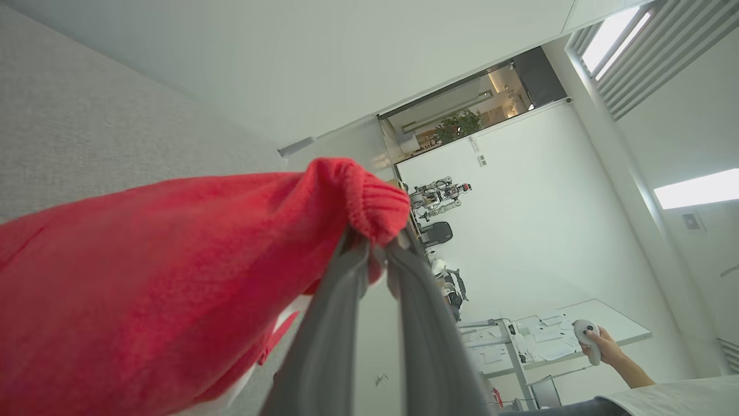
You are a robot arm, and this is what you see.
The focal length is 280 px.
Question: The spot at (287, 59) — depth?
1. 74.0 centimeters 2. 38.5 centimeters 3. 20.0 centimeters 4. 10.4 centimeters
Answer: 1

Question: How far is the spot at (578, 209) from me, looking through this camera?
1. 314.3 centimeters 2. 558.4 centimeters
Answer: 1

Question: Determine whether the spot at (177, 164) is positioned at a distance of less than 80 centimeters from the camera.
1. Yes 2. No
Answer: 1

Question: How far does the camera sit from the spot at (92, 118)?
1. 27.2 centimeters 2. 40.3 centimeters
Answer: 1

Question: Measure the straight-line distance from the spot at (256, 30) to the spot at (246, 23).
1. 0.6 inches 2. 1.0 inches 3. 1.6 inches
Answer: 2

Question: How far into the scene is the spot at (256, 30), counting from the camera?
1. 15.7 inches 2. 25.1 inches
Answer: 2

